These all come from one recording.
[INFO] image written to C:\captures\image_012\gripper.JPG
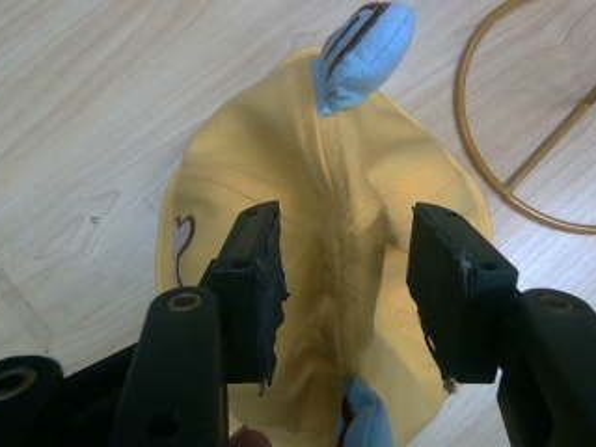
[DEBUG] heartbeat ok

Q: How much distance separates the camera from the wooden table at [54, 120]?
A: approximately 9.9 inches
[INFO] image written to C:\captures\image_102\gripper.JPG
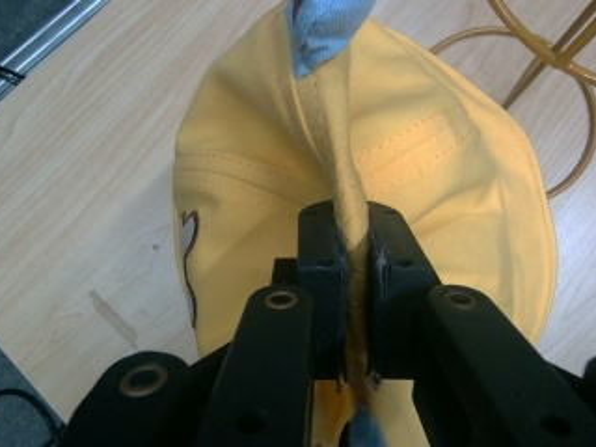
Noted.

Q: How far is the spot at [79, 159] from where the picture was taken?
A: approximately 13.9 inches
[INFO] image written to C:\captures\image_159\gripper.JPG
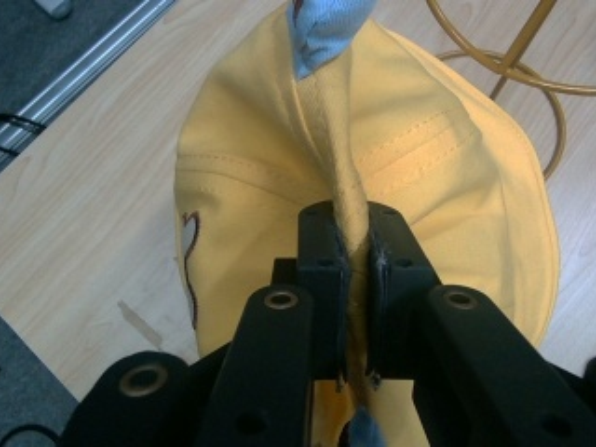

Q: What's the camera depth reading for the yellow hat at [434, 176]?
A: approximately 5.3 inches
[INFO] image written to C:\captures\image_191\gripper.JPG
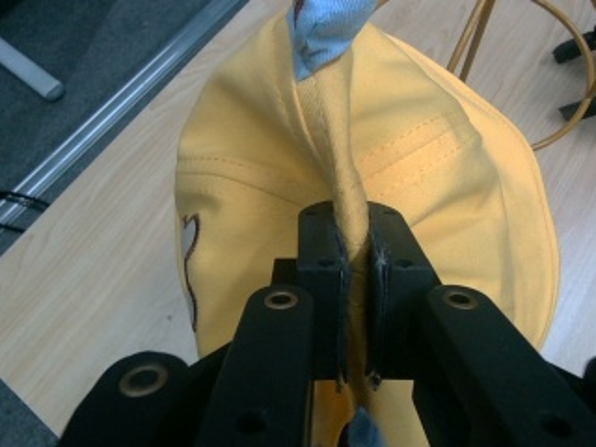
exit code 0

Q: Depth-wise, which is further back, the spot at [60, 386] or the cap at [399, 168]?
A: the spot at [60, 386]
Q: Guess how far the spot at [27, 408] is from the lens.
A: approximately 38.1 inches
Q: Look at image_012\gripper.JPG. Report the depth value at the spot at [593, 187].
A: approximately 9.4 inches
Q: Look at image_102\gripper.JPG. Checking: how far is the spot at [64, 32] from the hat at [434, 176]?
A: approximately 48.9 inches
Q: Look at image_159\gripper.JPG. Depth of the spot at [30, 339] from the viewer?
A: approximately 14.5 inches
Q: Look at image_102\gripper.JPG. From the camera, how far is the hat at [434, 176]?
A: approximately 5.3 inches
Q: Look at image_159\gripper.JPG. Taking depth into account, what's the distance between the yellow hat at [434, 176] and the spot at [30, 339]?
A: approximately 15.3 inches
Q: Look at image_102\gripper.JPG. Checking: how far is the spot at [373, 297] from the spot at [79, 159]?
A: approximately 13.6 inches
